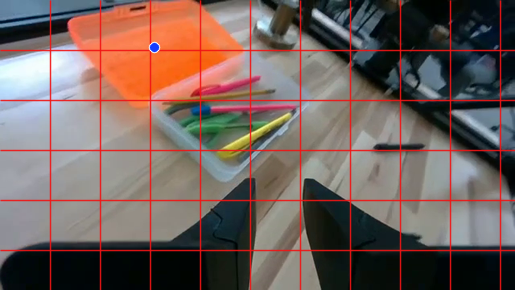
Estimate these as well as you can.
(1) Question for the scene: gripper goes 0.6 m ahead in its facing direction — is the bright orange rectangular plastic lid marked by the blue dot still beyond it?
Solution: no
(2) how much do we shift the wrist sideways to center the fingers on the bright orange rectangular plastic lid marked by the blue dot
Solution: left by 0.165 m
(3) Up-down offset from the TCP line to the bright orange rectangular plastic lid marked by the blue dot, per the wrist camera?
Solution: up by 0.064 m
